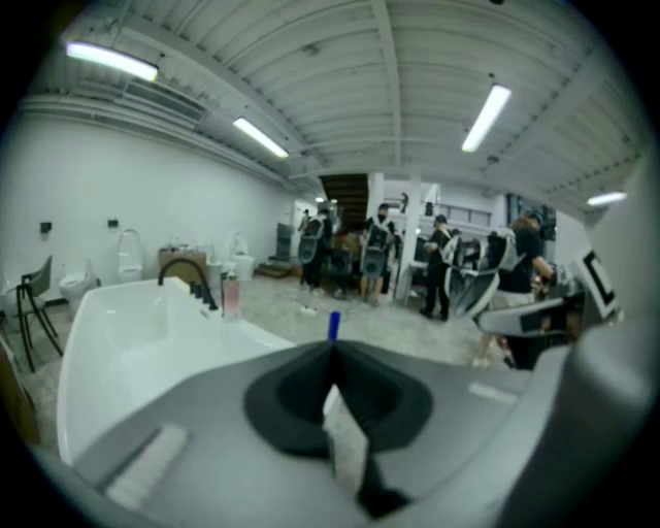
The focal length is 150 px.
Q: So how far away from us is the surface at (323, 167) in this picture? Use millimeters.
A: Somewhere near 3213 millimeters.
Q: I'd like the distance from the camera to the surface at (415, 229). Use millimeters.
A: 2746 millimeters, roughly.
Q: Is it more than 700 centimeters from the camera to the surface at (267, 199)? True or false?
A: False.
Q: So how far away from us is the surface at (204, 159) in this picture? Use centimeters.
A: 208.7 centimeters or so.
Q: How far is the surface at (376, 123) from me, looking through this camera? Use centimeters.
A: About 185.6 centimeters from the camera.
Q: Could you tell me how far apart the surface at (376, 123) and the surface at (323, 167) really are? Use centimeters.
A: The distance is about 161.8 centimeters.
